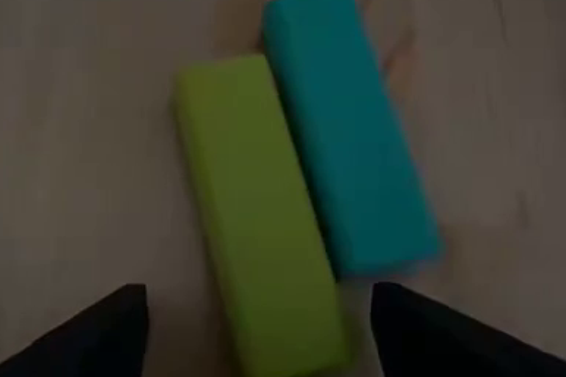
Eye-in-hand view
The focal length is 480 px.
### Find the true width of the lime green block @ (258, 216).
about 2.4 cm

### Need to know how long the lime green block @ (258, 216) is before moving on.
about 7.5 cm

### Estimate how far from the lens the lime green block @ (258, 216) is.
about 10.6 cm

